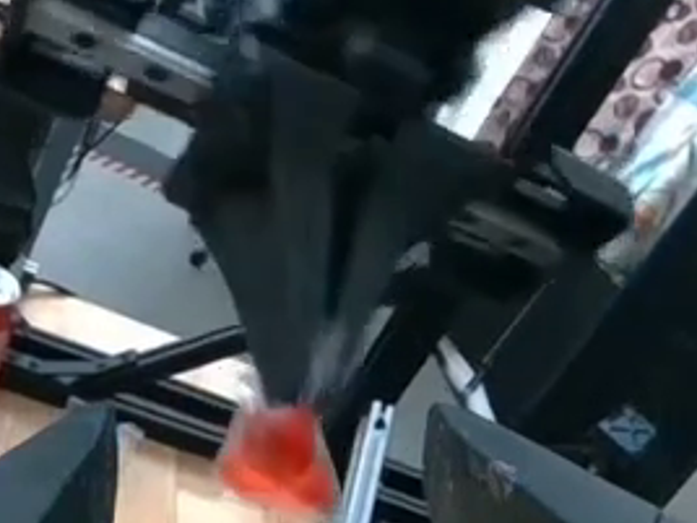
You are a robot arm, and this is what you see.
depth to the surface at x=677, y=9	354.4 centimetres
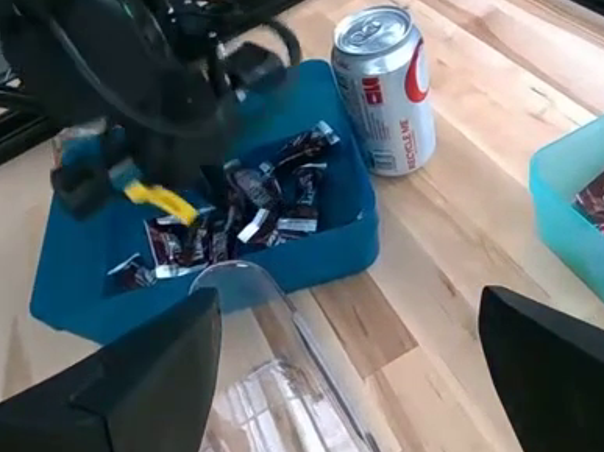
depth to the surface at x=41, y=72	23.9 centimetres
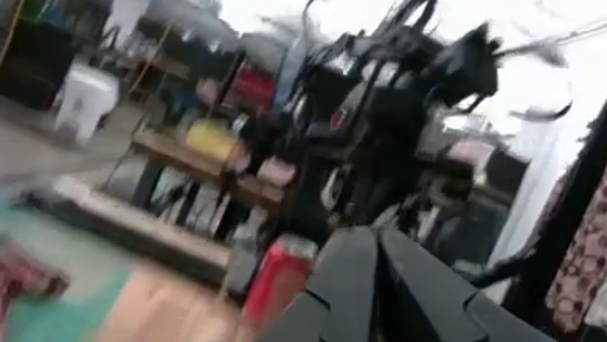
depth to the surface at x=87, y=87	532.4 centimetres
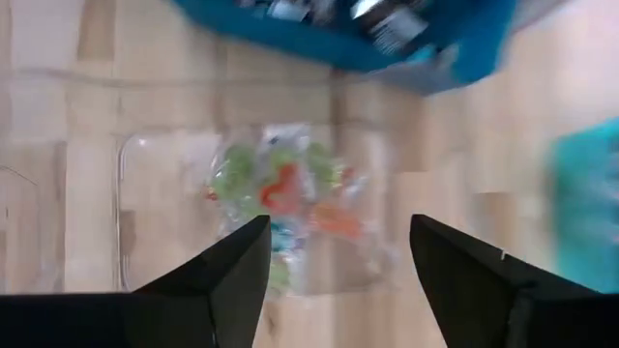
depth to the surface at x=213, y=263	7.0 centimetres
